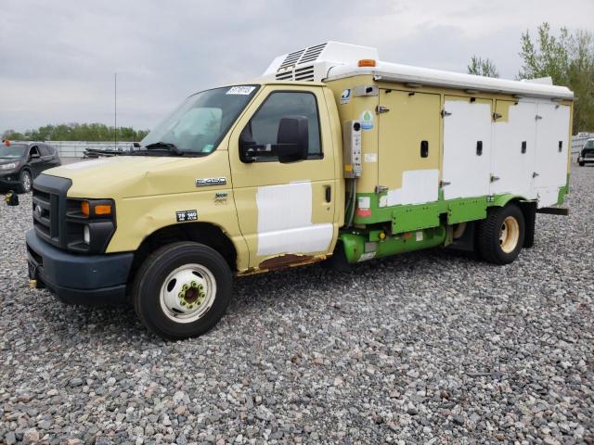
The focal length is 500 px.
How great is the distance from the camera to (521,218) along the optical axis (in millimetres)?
7578

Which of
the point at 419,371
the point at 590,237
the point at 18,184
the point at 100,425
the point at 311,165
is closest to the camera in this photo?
the point at 100,425

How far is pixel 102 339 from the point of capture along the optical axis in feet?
15.2

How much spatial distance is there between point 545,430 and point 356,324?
2.05 metres

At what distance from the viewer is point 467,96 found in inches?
258

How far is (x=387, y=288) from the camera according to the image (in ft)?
20.3

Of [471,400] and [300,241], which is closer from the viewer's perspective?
[471,400]

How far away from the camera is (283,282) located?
640cm

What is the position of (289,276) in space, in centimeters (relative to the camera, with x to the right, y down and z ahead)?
(-10, 72, 661)

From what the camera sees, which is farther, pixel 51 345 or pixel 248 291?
pixel 248 291

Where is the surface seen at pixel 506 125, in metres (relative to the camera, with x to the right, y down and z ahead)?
(2.96, -1.37, 7.11)

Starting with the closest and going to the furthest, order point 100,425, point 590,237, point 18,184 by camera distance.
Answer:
1. point 100,425
2. point 590,237
3. point 18,184

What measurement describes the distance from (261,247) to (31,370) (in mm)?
2244

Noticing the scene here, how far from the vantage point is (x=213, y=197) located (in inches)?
183

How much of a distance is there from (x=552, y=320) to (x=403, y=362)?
6.39ft

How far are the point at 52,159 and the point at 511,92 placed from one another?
15425mm

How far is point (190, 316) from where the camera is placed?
464 cm

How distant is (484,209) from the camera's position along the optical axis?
23.0 feet

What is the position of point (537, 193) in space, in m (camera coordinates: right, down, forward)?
(3.72, -0.45, 7.76)

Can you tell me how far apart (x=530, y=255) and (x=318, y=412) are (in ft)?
18.5

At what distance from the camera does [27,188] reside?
1598 centimetres

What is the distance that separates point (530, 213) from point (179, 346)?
5.86m

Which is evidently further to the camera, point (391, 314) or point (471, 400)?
point (391, 314)
